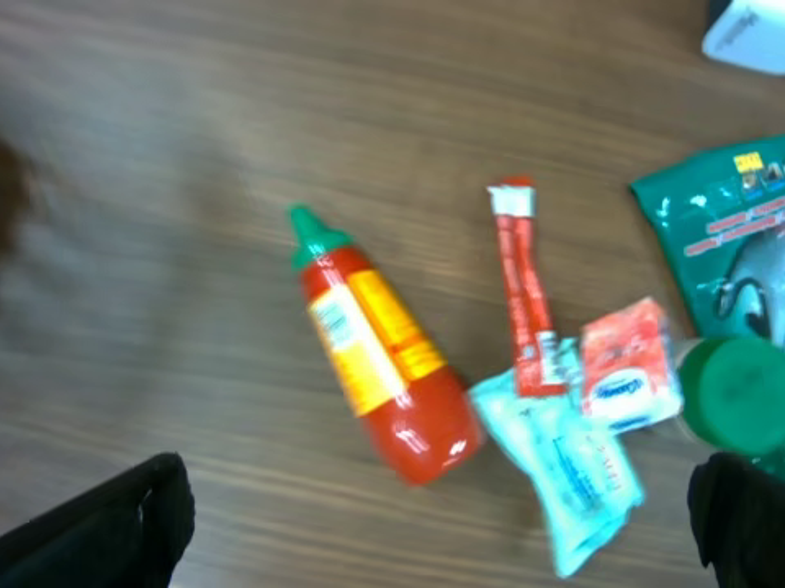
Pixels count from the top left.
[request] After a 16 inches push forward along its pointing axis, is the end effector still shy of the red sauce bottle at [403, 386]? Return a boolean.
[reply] false
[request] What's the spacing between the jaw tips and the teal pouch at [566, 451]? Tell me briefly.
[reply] I estimate 10.0 inches.
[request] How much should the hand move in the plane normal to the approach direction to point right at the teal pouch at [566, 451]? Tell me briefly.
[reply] Go 2.9 inches right and 6.3 inches down.
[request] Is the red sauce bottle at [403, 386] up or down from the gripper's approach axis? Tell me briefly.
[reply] It's down.
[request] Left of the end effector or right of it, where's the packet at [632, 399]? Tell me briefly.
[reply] From what I can see, right.
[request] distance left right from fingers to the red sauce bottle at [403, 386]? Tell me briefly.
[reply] Approximately 1.0 inches left.
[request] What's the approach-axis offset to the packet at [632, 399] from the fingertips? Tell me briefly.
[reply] 6.8 inches forward.
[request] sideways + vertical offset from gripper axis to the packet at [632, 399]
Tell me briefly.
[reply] It's 4.1 inches right and 4.4 inches down.
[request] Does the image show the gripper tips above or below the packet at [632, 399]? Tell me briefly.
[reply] In the image, the gripper tips are below the packet at [632, 399].
